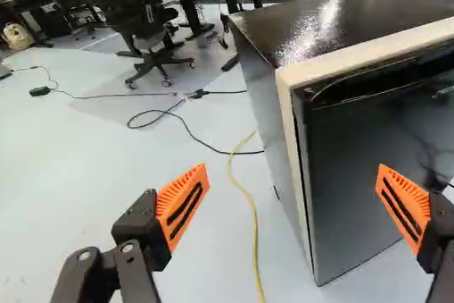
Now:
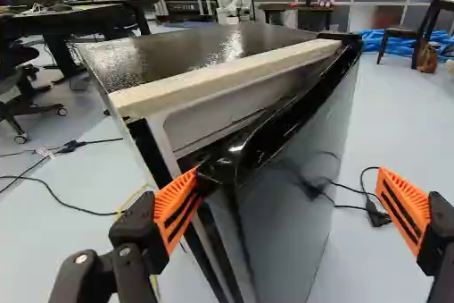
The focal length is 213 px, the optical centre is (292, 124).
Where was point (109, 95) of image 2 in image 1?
[275, 70]
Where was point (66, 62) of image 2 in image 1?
[195, 21]
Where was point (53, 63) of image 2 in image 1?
[186, 22]
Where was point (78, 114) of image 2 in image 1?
[203, 67]
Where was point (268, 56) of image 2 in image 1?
[426, 32]
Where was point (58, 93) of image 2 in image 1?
[189, 48]
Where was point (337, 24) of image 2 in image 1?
out of view
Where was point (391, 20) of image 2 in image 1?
out of view
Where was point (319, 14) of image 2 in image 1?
out of view
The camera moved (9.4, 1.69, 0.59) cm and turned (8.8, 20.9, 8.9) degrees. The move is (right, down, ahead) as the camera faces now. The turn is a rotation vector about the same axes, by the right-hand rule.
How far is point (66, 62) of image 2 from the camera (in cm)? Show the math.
In image 1: (195, 21)
Lens distortion: too large to triangulate
Estimated depth: about 247.8 cm
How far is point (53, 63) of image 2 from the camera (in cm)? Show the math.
In image 1: (186, 22)
Lens distortion: too large to triangulate
Estimated depth: about 275.1 cm
